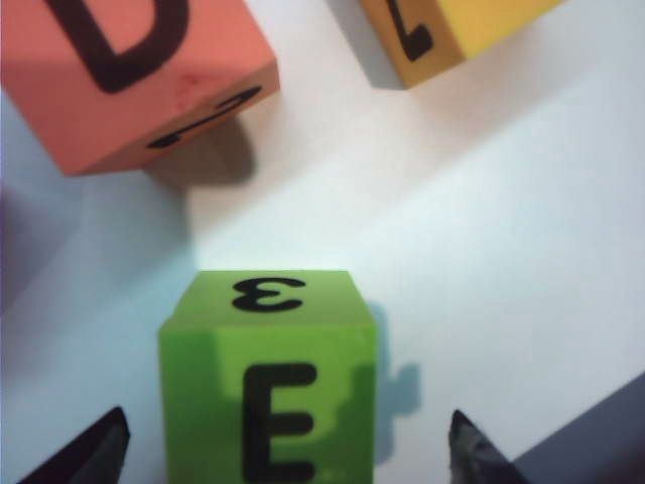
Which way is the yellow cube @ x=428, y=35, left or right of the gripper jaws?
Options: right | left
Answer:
right
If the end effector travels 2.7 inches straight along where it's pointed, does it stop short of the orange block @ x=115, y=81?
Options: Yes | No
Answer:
No
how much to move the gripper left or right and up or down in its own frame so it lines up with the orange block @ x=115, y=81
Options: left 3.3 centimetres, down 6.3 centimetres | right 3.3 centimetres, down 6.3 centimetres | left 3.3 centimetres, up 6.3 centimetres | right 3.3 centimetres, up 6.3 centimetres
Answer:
left 3.3 centimetres, up 6.3 centimetres
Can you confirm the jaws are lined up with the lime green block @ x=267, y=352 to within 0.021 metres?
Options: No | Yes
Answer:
Yes
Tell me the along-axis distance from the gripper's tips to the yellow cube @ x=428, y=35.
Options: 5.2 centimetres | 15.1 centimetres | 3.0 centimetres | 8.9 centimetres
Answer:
5.2 centimetres
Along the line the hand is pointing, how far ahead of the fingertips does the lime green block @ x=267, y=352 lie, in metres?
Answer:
0.014 metres
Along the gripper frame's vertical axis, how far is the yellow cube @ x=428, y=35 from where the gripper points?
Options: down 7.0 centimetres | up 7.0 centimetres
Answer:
up 7.0 centimetres
